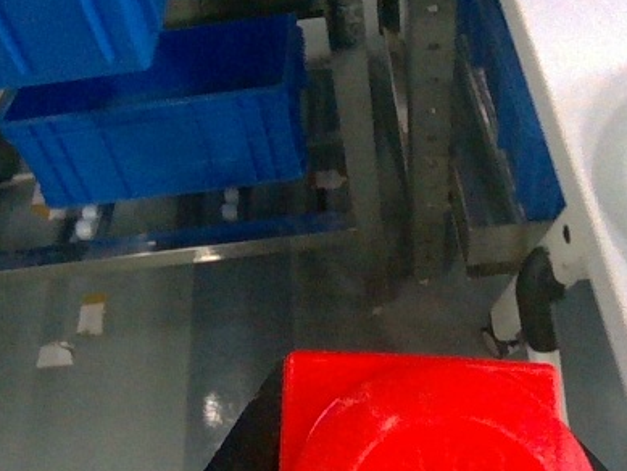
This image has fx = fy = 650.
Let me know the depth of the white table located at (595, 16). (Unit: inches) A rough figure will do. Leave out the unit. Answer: 16
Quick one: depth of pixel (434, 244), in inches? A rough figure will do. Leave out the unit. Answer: 39
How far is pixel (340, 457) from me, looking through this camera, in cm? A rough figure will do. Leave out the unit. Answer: 6
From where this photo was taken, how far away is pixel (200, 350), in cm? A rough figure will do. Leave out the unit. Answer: 112
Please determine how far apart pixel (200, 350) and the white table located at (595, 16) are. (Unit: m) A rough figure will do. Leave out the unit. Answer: 0.88
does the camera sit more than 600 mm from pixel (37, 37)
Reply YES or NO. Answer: NO.
